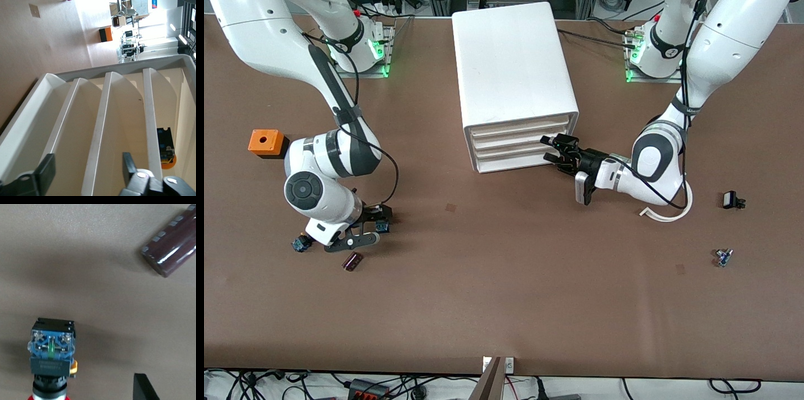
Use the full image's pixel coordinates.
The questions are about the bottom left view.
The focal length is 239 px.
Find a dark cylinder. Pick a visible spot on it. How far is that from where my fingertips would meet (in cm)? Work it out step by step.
Where the fingertips would meet: at (65, 378), depth: about 16.4 cm
Dark cylinder: at (182, 239), depth: about 17.0 cm
Forward = object depth - fingertip depth = 17.0 - 16.4 = 0.6 cm
Right of the fingertips: about 8.3 cm
Down from the fingertips: about -9.8 cm
Distance = sqrt(forward^2 + right^2 + down^2) = sqrt(0.6^2 + 8.3^2 + (-9.8)^2) = 12.9 cm
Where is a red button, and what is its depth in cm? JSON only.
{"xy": [50, 374], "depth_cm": 19.2}
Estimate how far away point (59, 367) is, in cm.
19.0
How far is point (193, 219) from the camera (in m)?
0.17
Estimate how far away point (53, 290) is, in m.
0.20
